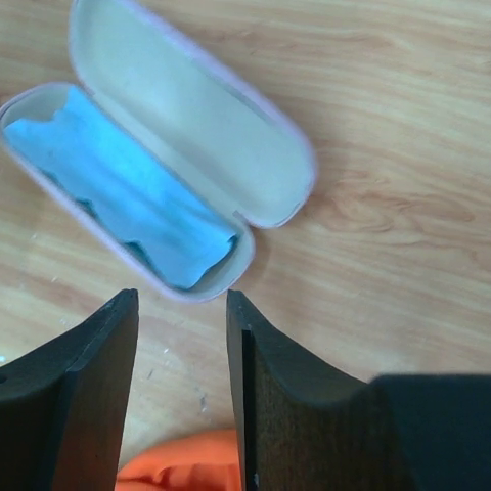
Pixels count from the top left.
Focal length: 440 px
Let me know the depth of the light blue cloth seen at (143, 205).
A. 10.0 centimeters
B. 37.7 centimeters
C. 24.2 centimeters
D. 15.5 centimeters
C
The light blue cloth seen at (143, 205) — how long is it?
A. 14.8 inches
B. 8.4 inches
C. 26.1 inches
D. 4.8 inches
D
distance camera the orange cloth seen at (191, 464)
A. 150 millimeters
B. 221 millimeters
B
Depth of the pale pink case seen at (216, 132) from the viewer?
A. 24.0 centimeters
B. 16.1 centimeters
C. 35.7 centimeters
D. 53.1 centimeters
A
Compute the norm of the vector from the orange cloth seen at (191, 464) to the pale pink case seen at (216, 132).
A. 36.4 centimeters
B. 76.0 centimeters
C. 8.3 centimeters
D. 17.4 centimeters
D
